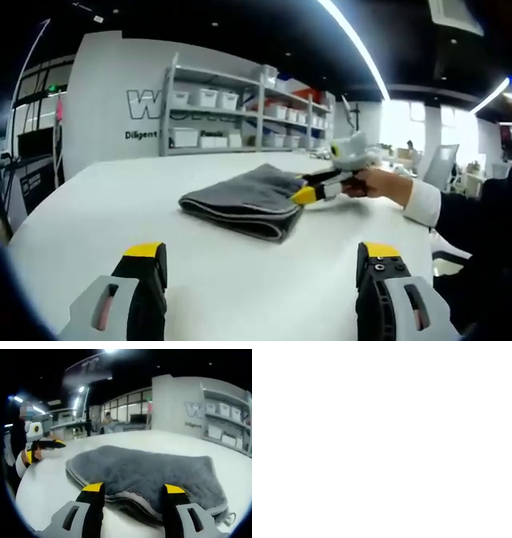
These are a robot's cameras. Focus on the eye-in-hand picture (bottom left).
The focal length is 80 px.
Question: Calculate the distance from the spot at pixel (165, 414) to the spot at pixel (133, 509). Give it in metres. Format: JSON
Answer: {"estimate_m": 2.79}

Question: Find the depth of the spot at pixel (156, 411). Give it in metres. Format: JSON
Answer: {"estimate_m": 2.53}

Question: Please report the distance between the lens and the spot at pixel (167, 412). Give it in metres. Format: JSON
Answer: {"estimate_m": 2.34}

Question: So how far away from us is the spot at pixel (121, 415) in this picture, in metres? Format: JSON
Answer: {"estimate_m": 4.70}

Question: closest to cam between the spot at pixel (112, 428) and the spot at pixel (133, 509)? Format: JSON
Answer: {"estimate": "spot at pixel (133, 509)"}

